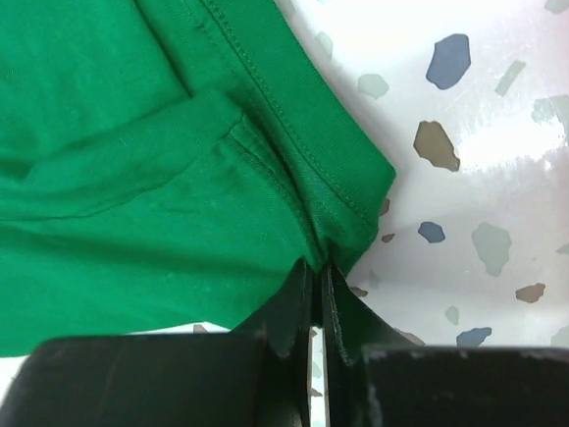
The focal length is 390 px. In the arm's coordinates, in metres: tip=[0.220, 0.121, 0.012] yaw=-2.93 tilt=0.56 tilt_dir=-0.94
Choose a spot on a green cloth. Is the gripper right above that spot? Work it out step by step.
Green cloth: pixel (147, 178)
Where the gripper would land: (320, 265)
Error right in the image ≈ -0.068 m
Error up in the image ≈ 0.033 m
Image right, in the arm's axes = (cos(yaw), sin(yaw)) = (cos(-2.93), sin(-2.93)) = (-0.978, -0.210)
Image up, in the arm's axes = (-sin(yaw), cos(yaw)) = (0.210, -0.978)
Move = error right * image right + error up * image up = -0.068 * (-0.978, -0.210) + 0.033 * (0.210, -0.978) = (0.073, -0.018) m
Goal = tip + move = (0.220, 0.121) + (0.073, -0.018) = (0.293, 0.103) m
Distance to move = sqrt(0.073^2 + (-0.018)^2) = 0.075 m
Lined up (within 0.02 m)? 0.075 >= 0.02, so no
